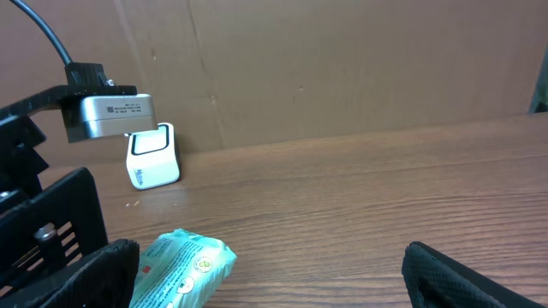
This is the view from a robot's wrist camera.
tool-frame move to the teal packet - 61mm left; 83mm down; 77mm forward
